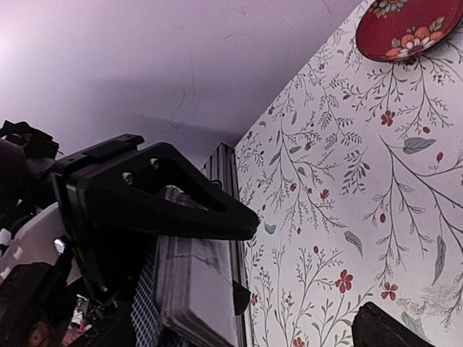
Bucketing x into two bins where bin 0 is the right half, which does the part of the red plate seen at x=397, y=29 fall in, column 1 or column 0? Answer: Column 0
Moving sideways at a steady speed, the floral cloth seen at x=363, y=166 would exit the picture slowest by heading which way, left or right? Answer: Left
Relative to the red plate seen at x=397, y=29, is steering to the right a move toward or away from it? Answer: Toward
